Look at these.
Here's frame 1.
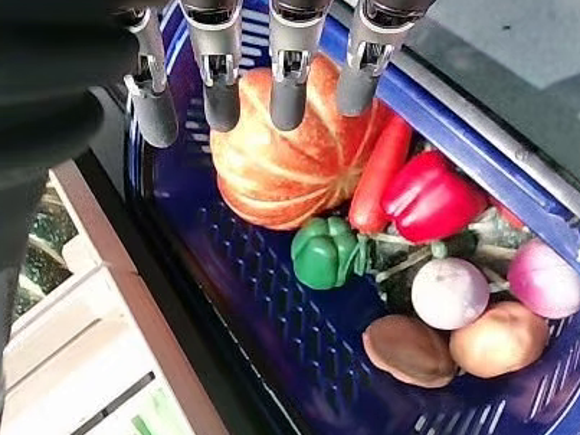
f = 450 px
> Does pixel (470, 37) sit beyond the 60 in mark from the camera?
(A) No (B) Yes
A
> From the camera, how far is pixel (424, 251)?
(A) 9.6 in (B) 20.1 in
B
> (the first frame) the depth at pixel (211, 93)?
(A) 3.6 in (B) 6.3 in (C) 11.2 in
B
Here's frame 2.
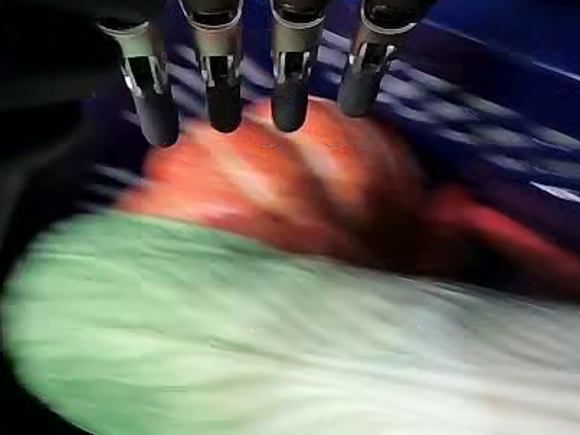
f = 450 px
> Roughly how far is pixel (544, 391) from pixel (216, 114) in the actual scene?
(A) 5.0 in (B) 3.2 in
A
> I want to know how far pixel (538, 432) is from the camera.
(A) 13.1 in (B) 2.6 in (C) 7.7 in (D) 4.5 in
D
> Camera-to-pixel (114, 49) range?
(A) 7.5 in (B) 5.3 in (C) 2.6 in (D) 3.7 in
C
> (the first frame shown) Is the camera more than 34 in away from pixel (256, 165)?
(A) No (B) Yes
A
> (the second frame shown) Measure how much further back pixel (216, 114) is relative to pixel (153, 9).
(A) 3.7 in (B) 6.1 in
A
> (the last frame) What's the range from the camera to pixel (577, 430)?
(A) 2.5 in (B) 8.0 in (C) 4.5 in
C
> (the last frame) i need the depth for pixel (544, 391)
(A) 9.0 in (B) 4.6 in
B
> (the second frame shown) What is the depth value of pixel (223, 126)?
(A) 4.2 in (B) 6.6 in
B
